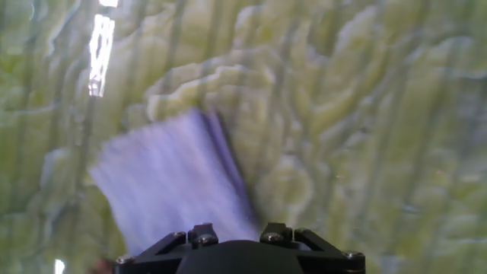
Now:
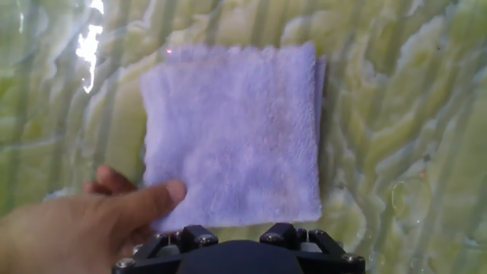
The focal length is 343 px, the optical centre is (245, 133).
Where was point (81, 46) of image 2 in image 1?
[74, 29]
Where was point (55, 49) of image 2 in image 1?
[53, 32]
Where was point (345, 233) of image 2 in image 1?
[295, 193]
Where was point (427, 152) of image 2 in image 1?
[364, 125]
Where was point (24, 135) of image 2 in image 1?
[29, 103]
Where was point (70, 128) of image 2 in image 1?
[65, 97]
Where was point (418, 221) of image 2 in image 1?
[359, 186]
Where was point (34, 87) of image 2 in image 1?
[37, 63]
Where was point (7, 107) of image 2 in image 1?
[16, 79]
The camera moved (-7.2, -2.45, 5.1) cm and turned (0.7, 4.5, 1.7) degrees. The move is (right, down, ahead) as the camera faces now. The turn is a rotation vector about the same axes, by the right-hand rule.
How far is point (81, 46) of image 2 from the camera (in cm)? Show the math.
In image 1: (74, 29)
Lens distortion: small
Corrected for the turn = (74, 29) rotated by (-0.7, -4.5, -1.7) degrees = (36, 35)
Parallax in x = 36 - 81 = -45 px
Pixels from centre = 36 - 245 = -209 px
Depth = (focal length * move right - pixels from centre * move ahead) / parallax = (343 * (-7.2) - (-209) * 5.1) / (-45) = (-2469.6 - (-1065.9)) / (-45) = -1403.7 / (-45) = 31.2 cm
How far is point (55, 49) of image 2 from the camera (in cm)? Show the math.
In image 1: (53, 32)
Lens distortion: small
Corrected for the turn = (53, 32) rotated by (-0.7, -4.5, -1.7) degrees = (14, 38)
Parallax in x = 14 - 55 = -41 px
Pixels from centre = 14 - 245 = -231 px
Depth = (focal length * move right - pixels from centre * move ahead) / parallax = (343 * (-7.2) - (-231) * 5.1) / (-41) = (-2469.6 - (-1178.1)) / (-41) = -1291.5 / (-41) = 31.5 cm
